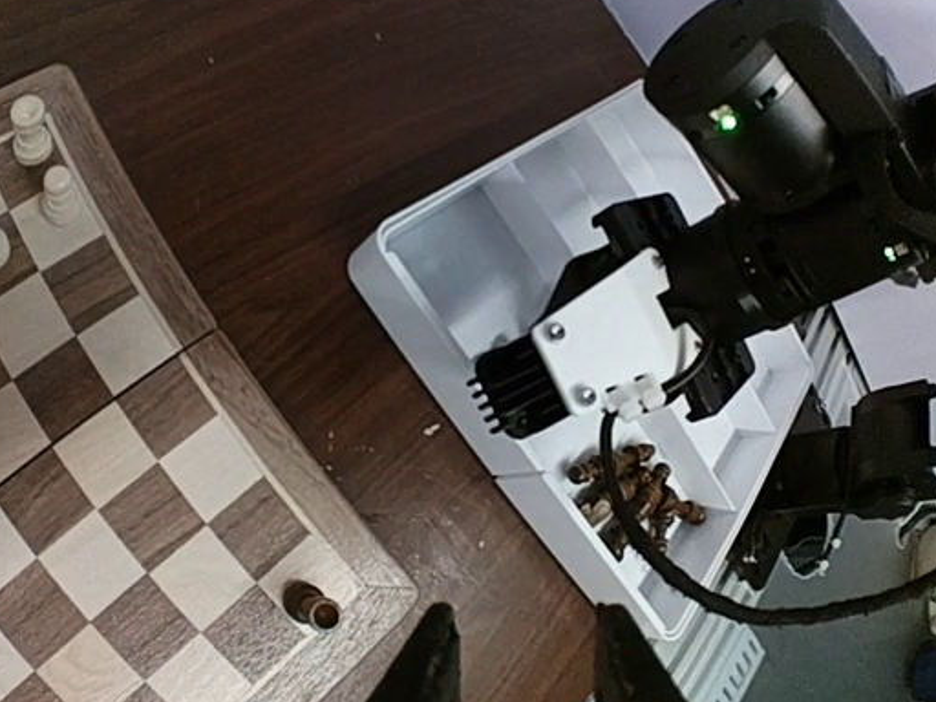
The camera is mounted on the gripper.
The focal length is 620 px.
Is the pawn at pixel column 28, row 112 sitting left or right of the fingertips? Tell me briefly.
I'm going with left.
how far do the fingers have to go forward to get to the white tray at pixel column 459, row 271
Tell me briefly.
Approx. 246 mm.
how far is the pawn at pixel column 28, row 112 in front of gripper along the direction its pointing
Tell me briefly.
Roughly 117 mm.
How far to the side of the end effector does the white tray lie? Tell me briefly.
It comes to 37 mm to the left.
What's the vertical misalignment between the gripper heading and the pawn at pixel column 28, row 112, seen in the wrist cam? Tell me briefly.
84 mm up relative to the gripper axis.
